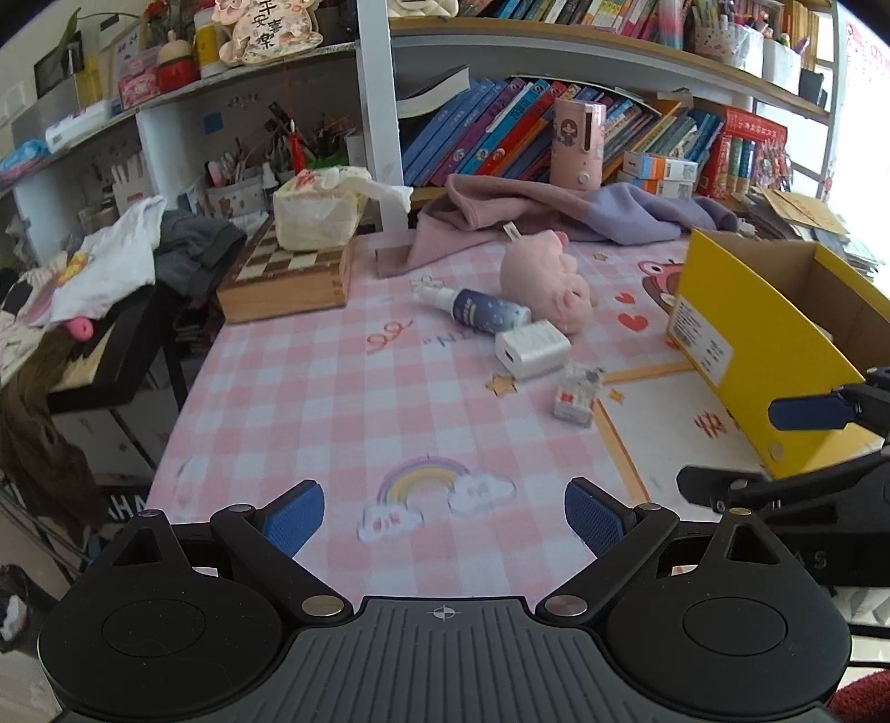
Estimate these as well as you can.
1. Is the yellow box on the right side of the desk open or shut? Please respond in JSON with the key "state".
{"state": "open"}
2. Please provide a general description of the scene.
The photo shows a desk with a pink checked covering, seen from behind a dark two-fingered gripper. Several small items and a soft toy rest on the desk, with a box at the right. Shelves filled with books, stationery and assorted household items stand behind it.
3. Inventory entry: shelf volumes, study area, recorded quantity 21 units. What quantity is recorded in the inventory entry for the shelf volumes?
The recorded quantity is 21 units.
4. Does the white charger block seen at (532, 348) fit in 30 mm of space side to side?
Nope
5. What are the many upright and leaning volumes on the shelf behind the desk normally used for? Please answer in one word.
Reading
